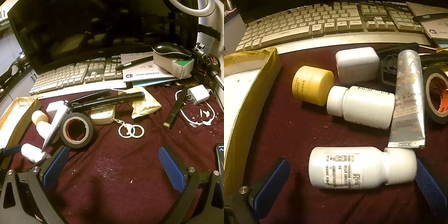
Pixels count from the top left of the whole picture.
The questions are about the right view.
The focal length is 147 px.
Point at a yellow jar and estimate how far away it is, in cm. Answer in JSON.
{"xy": [311, 85], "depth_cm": 13.6}
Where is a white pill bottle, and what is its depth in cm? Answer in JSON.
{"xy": [357, 168], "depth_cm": 9.6}
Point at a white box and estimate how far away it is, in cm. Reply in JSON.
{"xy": [357, 64], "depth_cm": 15.2}
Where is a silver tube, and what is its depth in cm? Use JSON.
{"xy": [409, 100], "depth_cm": 10.8}
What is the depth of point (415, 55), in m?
0.12
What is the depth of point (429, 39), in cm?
23.5
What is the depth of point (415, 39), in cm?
23.5
